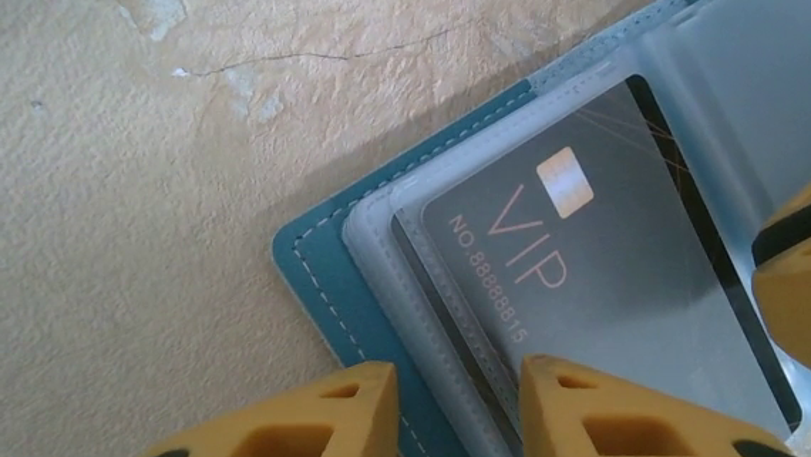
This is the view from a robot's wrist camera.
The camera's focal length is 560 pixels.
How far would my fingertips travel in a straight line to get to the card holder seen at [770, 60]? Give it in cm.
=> 9.6 cm
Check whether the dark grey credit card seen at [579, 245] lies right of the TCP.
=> yes
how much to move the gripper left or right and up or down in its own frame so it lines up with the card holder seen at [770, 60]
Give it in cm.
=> 7.0 cm right, then 4.2 cm up
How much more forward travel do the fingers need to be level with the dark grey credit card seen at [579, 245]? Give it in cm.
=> 1.9 cm
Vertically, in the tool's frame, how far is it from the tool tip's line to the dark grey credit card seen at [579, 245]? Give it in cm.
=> 1.5 cm up
